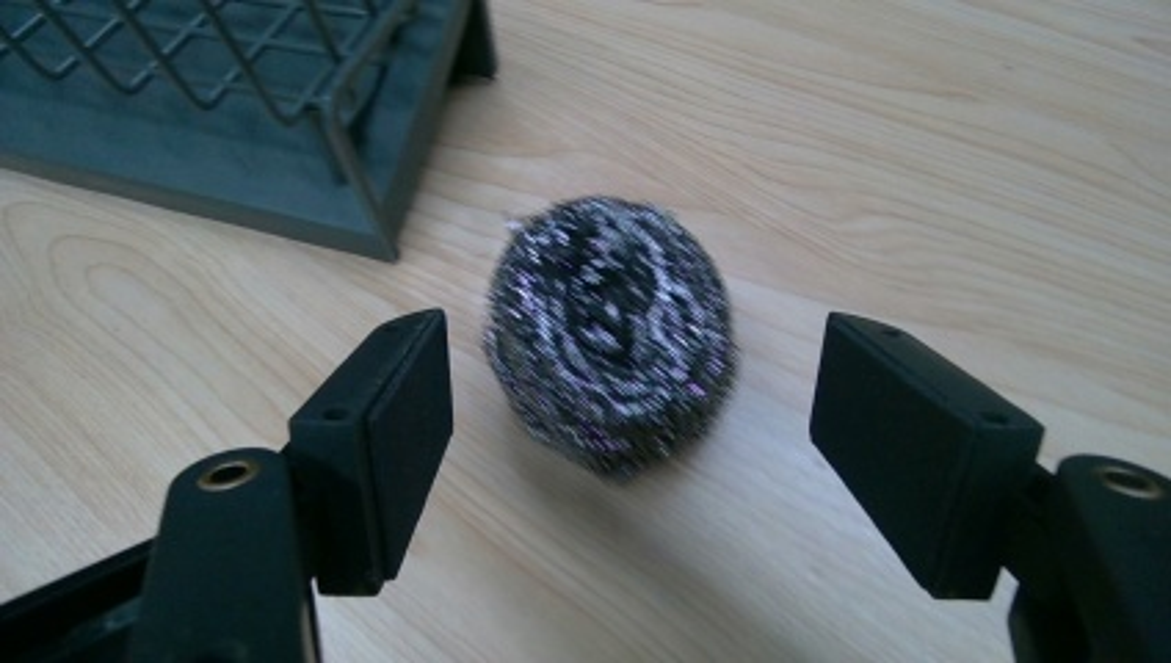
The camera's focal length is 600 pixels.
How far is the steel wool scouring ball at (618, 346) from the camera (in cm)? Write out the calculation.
Physical size ~ 6.5 cm
Edges: (550, 210), (671, 452)
Apparent size = sqrt((671 - 550)**2 + (452 - 210)**2) = 271 px
Depth = focal length * physical size / apparent size = 600 * 6.5 / 271 = 14.4 cm
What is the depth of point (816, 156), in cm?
20.7
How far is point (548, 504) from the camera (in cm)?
15.4
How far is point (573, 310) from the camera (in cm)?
13.7
